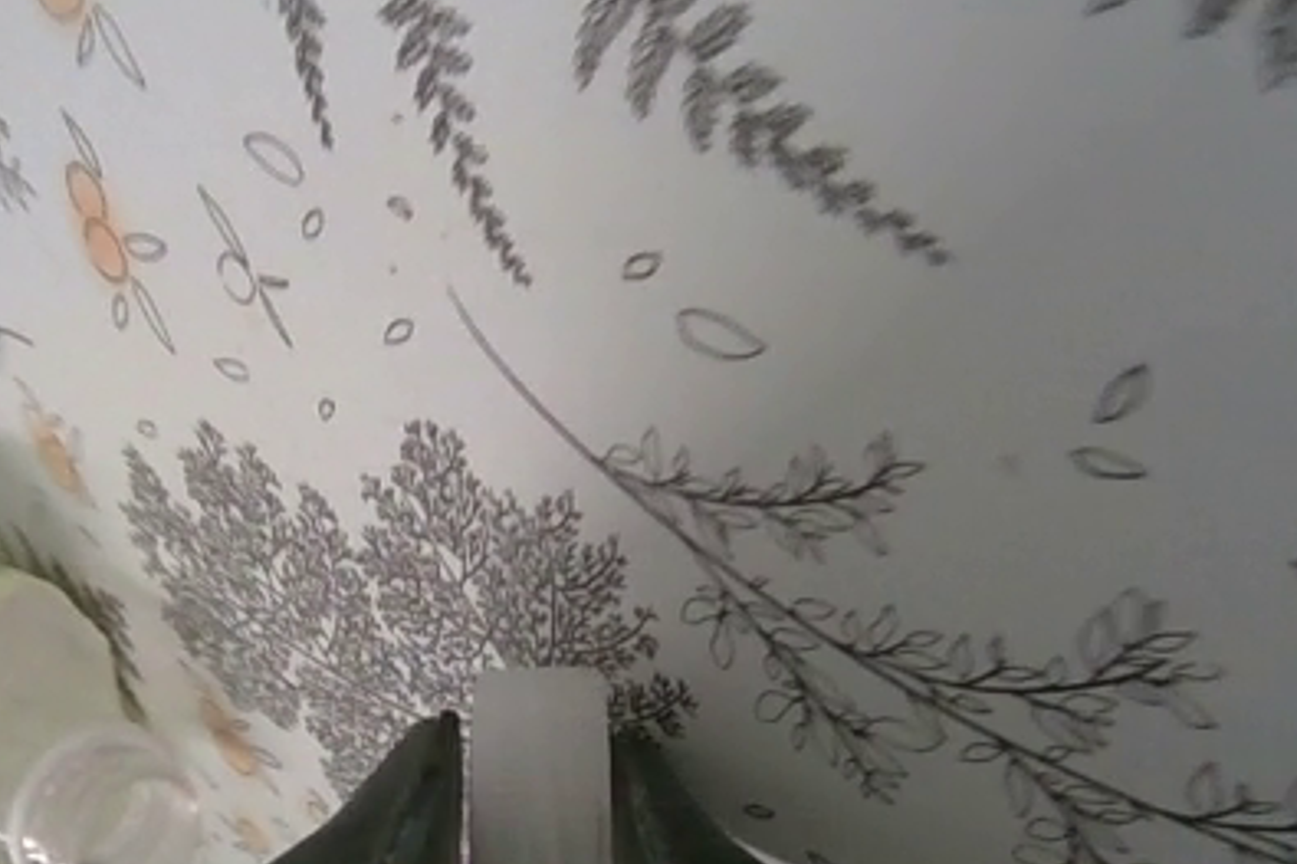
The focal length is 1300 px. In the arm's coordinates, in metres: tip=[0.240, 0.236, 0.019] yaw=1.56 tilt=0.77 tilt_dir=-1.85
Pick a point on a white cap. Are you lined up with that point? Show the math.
White cap: pixel (543, 829)
Spot straight below the gripper: (573, 718)
Offset right in the image ≈ 0.010 m (measured parallel to the ground, though from here the point appears left of the landing spot)
Offset up in the image ≈ 0.002 m
Image right, in the arm's axes = (cos(yaw), sin(yaw)) = (cos(1.56), sin(1.56)) = (0.011, 1.000)
Image up, in the arm's axes = (-sin(yaw), cos(yaw)) = (-1.000, 0.011)
Move = offset right * image right + offset up * image up = 0.010 * (0.011, 1.000) + 0.002 * (-1.000, 0.011) = (-0.002, 0.010) m
Target = tip + move = (0.240, 0.236) + (-0.002, 0.010) = (0.238, 0.246) m
Distance to move = sqrt((-0.002)^2 + 0.010^2) = 0.010 m
Lined up (within 0.02 m)? 0.010 < 0.02, so yes
